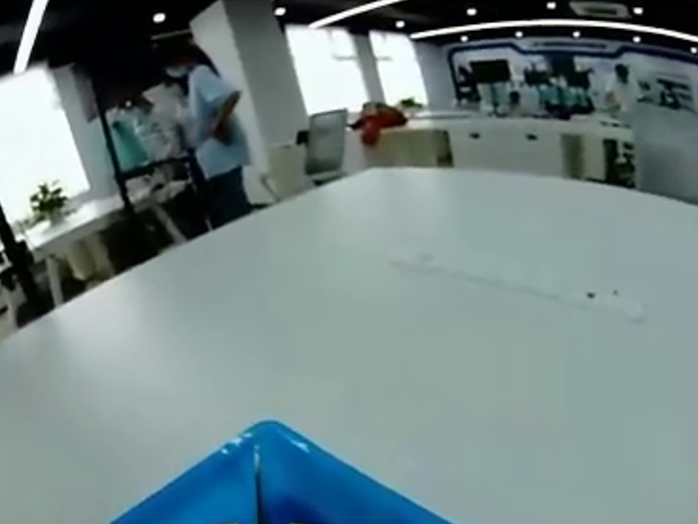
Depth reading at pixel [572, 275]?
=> Around 0.39 m
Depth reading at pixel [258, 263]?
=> Around 0.54 m
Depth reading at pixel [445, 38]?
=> Around 6.19 m
